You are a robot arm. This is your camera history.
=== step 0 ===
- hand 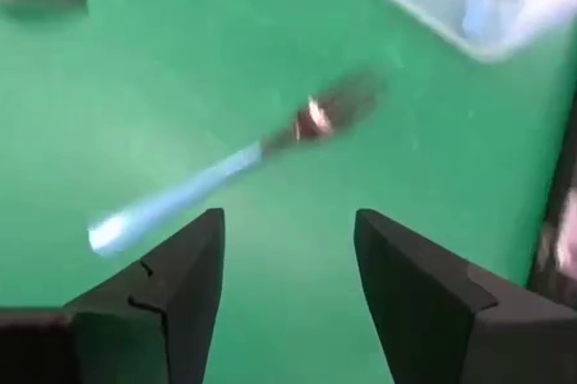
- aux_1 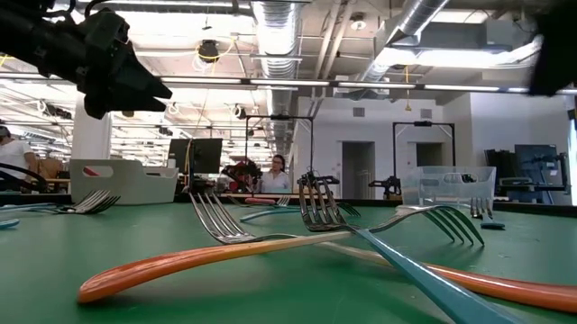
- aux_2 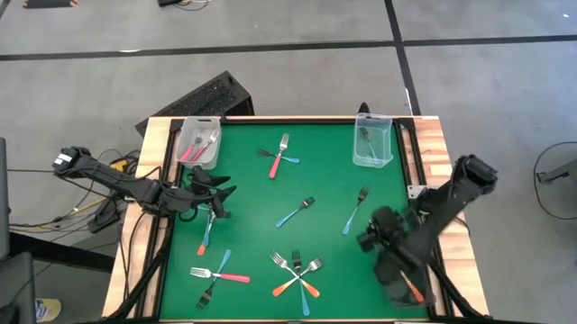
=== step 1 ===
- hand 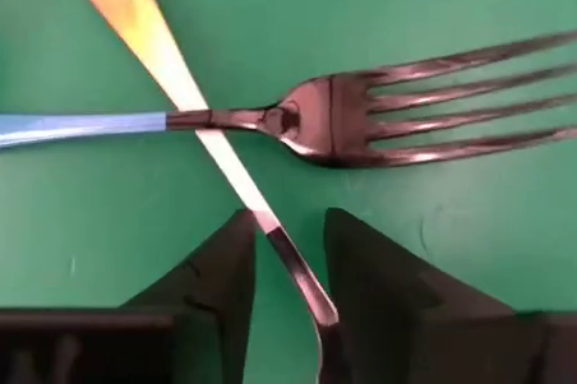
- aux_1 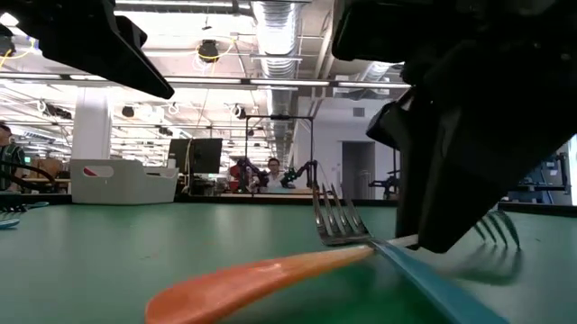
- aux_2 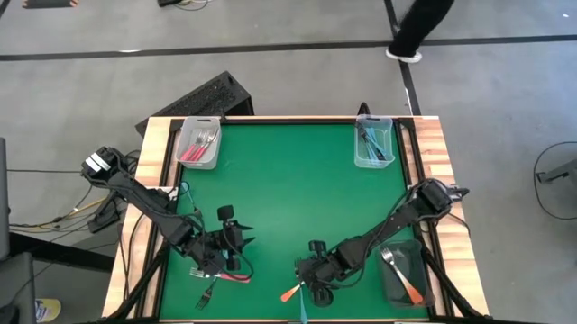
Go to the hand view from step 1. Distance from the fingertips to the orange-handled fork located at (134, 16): 0.068 m.
